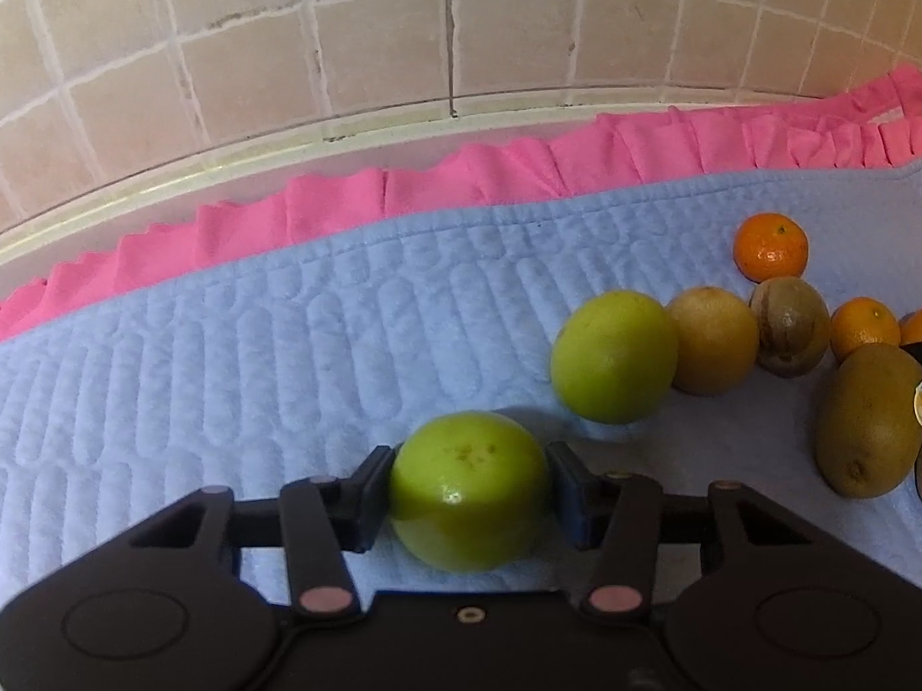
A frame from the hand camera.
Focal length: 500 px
A vertical line sweeps across the photo from left to right. Which does it reach last, the green apple near (469, 479) or the green fruit near (614, 358)?
A: the green apple
B: the green fruit
B: the green fruit
Setting something down next to the green fruit near (614, 358) but not between the green fruit near (614, 358) and the green apple near (469, 479), which side of the green fruit near (614, 358) should it go, right or left?
A: right
B: left
A: right
If the pink cloth near (869, 127) were dragged vertically to the bottom of the photo, would the bottom-left quarter contain it?
A: yes
B: no
B: no
Say the pink cloth near (869, 127) is blown rightward. Does it drift toward the middle or the edge of the image?
A: the edge
B: the middle
A: the edge
